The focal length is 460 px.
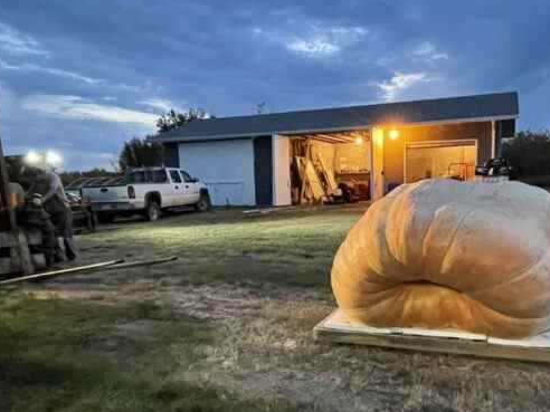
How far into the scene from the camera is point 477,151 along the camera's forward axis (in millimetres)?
18080

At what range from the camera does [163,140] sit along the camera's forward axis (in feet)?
72.8

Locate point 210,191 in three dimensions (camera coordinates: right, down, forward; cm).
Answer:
(-281, -60, 2139)

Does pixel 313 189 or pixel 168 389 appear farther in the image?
pixel 313 189

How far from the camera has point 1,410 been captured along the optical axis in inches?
100

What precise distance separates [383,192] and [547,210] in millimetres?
18140

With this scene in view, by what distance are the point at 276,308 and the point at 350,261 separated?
1.49 meters

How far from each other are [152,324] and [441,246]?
2.58 metres

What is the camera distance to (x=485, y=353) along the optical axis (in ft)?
8.72

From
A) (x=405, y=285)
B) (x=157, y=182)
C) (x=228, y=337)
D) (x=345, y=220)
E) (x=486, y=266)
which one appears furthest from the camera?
(x=157, y=182)

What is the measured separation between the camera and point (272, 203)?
19.7 metres

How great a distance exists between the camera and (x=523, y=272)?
7.67 feet

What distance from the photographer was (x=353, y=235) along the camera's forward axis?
3021 mm

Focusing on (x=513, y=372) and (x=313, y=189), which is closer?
(x=513, y=372)

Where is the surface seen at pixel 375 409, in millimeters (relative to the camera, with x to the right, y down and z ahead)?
(515, 1047, 2219)

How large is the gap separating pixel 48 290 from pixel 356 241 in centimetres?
413

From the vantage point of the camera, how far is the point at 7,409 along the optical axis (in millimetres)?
2548

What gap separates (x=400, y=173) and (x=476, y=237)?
19.5 meters

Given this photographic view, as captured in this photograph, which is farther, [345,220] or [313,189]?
[313,189]

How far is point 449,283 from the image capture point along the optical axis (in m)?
2.60

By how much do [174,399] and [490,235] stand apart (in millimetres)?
1935

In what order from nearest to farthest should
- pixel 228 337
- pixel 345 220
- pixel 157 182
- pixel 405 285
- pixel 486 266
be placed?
pixel 486 266 → pixel 405 285 → pixel 228 337 → pixel 345 220 → pixel 157 182

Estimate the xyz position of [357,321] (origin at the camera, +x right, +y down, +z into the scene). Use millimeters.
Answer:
(597, 832, 3183)
